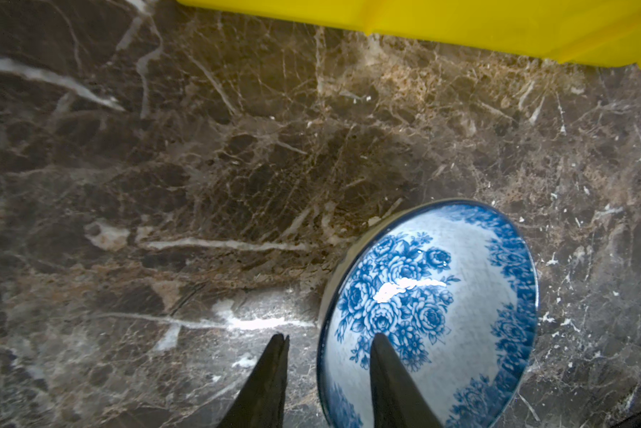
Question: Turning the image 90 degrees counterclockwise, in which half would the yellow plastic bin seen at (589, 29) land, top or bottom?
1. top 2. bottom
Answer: 1

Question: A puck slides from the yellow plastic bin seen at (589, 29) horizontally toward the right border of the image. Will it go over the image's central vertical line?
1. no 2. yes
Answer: 1

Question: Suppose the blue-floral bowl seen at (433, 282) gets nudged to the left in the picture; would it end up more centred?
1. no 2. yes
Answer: 2

